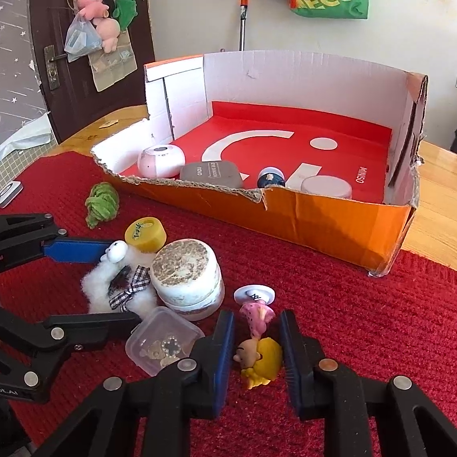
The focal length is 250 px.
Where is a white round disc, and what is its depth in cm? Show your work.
Pixel: (251, 293)
Edges: (234, 294), (275, 294)
Size in pixels = 275 - 234 = 41 px
Actual size ≈ 2.1 cm
Distance from the camera = focal length · actual size / size in pixels = 250 · 2.1 / 41 = 12.8 cm
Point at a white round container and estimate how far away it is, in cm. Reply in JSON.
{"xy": [187, 280], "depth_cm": 10.9}
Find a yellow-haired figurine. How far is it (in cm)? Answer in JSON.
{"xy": [260, 359], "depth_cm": 9.8}
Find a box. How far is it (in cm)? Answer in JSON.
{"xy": [371, 107], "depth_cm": 22.6}
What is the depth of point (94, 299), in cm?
12.3
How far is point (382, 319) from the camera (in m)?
0.119
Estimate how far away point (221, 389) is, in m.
0.075
